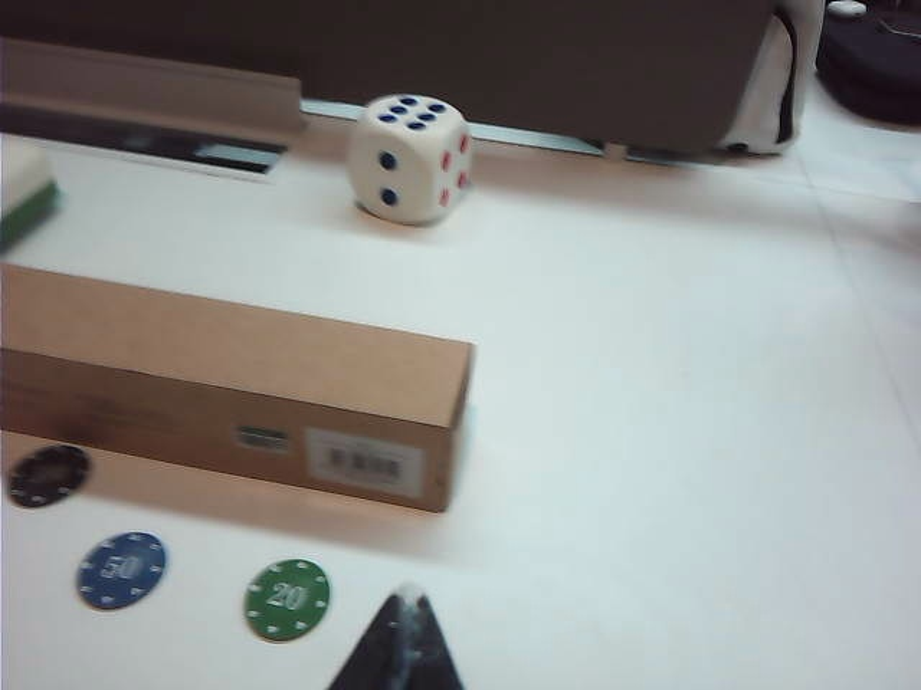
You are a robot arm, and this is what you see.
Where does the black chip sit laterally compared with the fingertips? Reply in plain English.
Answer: About 21.6 cm to the left.
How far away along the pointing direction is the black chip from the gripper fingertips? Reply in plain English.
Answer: About 19.1 cm.
